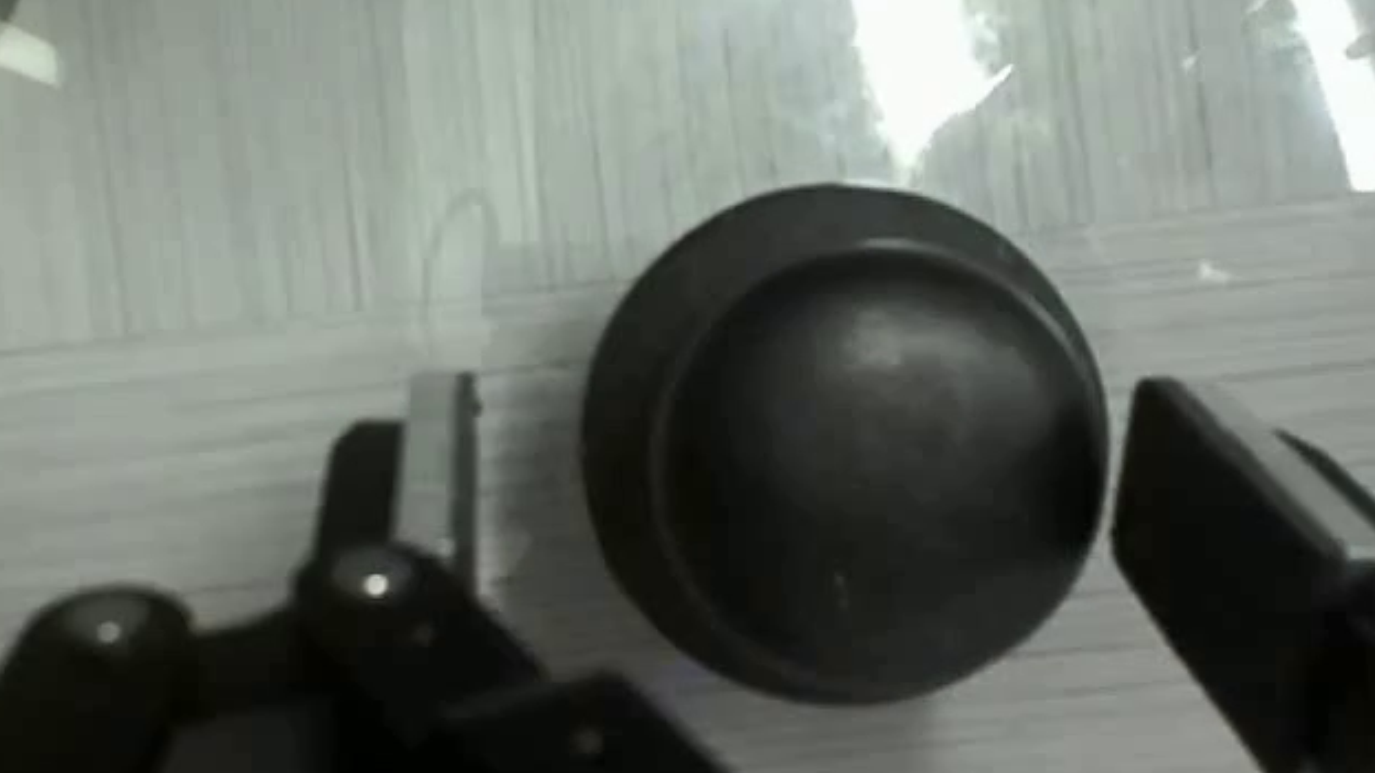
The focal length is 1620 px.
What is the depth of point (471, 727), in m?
0.099
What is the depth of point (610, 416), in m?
0.179
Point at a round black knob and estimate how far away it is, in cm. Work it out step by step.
Position in the image: (846, 405)
Opposite edges: (584, 421), (1105, 468)
Size in the image = sqrt((1105 - 584)**2 + (468 - 421)**2) = 523 px
Physical size ~ 5.5 cm
Distance = focal length * physical size / size in the image = 1620 * 5.5 / 523 = 17.0 cm
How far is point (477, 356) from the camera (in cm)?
22.0
